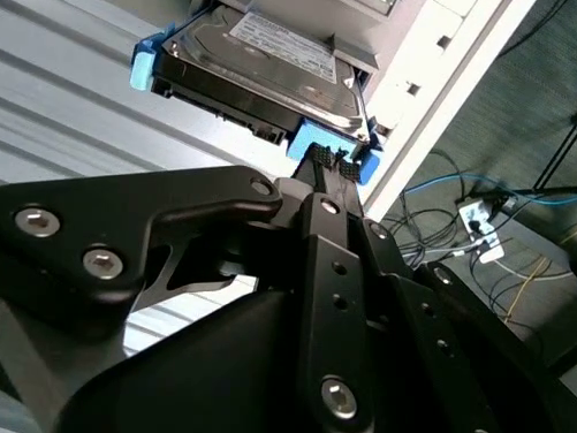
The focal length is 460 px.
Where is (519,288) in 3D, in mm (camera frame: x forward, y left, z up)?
(1484, -768, -239)

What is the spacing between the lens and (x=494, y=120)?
1.208 m

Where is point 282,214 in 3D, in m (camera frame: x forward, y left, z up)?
(0.118, 0.001, 0.000)

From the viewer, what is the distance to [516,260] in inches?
56.30

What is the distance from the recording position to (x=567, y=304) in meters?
1.503

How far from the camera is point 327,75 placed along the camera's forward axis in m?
0.248

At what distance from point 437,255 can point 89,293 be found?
1.491 meters

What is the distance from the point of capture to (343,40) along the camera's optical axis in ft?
1.049

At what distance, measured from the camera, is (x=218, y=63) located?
0.647ft

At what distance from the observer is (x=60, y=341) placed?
2.76 inches

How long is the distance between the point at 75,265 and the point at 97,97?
0.336 metres

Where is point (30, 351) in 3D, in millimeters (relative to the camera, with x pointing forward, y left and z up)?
(68, 38, -20)

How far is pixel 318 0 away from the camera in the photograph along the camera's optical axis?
0.308m

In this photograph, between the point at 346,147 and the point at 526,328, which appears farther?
the point at 526,328

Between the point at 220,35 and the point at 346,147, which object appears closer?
the point at 346,147

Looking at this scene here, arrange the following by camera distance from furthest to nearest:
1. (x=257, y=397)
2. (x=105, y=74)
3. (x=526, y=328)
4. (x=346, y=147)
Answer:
(x=526, y=328)
(x=105, y=74)
(x=346, y=147)
(x=257, y=397)

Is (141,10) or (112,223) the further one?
(141,10)

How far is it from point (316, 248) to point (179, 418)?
0.047 m

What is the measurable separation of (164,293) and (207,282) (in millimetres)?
12

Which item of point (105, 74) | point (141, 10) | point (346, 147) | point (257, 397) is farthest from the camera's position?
point (105, 74)

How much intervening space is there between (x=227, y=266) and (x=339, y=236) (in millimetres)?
28

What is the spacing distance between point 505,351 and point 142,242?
0.261 feet

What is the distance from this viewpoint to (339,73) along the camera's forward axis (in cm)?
26.3
